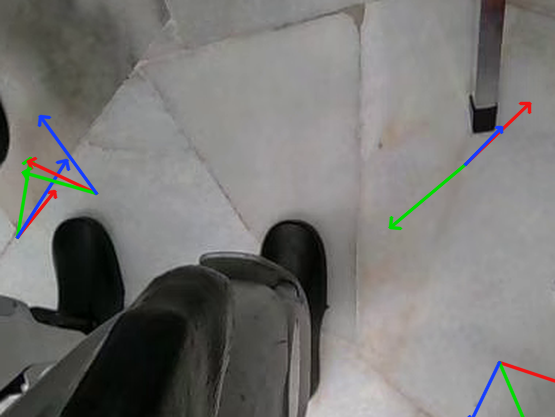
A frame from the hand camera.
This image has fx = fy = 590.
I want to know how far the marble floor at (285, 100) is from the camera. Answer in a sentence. That's 24.3 inches.
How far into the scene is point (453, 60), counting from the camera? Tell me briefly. Roughly 23.1 inches.
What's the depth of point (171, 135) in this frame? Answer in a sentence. It's about 25.2 inches away.
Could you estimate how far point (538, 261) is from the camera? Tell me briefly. Close to 23.0 inches.
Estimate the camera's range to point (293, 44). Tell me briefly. Roughly 24.1 inches.
